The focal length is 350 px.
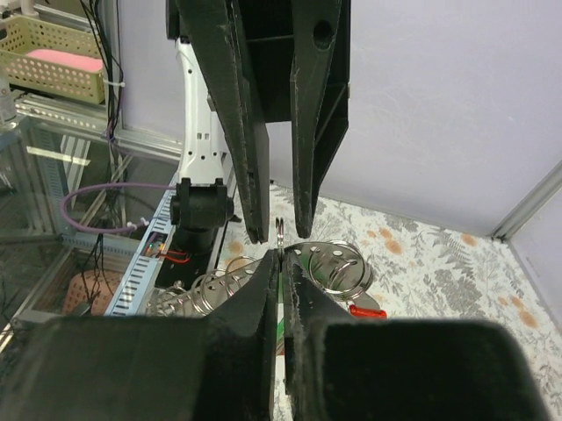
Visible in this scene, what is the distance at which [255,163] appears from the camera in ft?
0.479

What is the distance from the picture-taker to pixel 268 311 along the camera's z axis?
0.084 meters

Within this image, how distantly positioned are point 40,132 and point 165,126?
0.849 ft

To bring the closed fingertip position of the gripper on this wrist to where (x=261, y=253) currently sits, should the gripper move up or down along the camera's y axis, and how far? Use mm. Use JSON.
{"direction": "down", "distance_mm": 52}

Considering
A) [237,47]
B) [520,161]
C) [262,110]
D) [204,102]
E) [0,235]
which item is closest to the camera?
[237,47]

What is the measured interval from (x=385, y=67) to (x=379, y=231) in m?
0.342

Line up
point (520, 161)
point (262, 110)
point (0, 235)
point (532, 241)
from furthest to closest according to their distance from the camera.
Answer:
point (532, 241) → point (520, 161) → point (0, 235) → point (262, 110)

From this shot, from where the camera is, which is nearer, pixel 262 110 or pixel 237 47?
pixel 237 47

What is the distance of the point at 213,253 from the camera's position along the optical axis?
0.595 meters

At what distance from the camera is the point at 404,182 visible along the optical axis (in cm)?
85.0

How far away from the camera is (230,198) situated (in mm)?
520

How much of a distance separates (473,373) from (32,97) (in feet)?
3.272

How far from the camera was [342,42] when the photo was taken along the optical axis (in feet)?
0.498

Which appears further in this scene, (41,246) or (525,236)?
(525,236)

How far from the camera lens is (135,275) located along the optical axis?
20.67 inches

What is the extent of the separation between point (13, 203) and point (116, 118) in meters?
0.273

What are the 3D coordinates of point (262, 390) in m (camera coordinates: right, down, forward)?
(-0.004, 0.032, 0.062)

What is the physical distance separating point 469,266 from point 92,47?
3.777ft

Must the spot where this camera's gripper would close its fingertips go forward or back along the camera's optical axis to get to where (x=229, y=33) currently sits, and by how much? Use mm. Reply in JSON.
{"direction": "back", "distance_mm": 18}

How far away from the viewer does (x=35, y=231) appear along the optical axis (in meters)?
0.550

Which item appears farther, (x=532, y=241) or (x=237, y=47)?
(x=532, y=241)

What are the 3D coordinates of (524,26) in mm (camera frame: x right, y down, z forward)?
(433, -339, 613)

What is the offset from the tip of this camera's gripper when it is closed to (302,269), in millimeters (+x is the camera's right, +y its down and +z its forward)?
(7, 1, -30)

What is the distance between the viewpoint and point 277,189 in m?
0.779

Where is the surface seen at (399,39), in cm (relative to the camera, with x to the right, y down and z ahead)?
(21.6, -32.8, 64.0)

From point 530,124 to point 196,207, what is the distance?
28.48 inches

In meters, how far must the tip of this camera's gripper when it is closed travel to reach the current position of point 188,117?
0.377
